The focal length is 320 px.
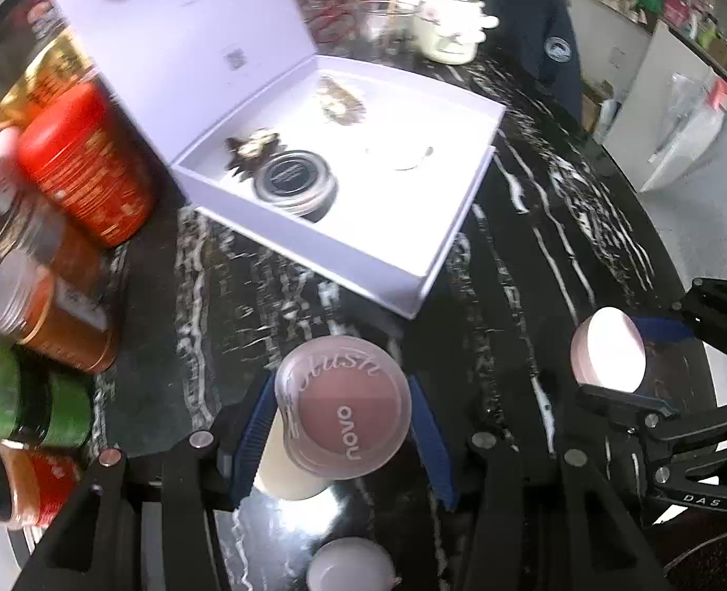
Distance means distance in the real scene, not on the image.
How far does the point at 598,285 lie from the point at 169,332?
0.38 metres

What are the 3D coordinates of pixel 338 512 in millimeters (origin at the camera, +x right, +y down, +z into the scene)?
(-14, 141, 175)

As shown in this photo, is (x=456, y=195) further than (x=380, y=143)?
No

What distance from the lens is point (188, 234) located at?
0.26 metres

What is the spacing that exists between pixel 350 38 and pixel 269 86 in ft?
0.61

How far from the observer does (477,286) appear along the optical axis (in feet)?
0.79

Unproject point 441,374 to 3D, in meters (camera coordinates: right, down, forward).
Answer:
(0.054, 0.054, 0.214)

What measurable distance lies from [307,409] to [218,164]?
0.26 metres

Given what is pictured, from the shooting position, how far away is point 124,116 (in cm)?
20.7

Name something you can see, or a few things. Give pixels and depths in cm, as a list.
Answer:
- round blush compact (343, 409): 11.4 cm

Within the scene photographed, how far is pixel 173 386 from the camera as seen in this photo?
0.679ft

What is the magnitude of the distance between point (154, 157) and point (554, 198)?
44.0 cm

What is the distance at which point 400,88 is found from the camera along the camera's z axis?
30.0 centimetres

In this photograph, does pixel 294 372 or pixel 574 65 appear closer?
pixel 294 372

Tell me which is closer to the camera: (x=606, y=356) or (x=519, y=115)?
(x=606, y=356)

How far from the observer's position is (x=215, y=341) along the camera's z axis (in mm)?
223

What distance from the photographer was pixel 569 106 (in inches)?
19.27

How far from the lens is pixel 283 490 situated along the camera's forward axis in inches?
5.54
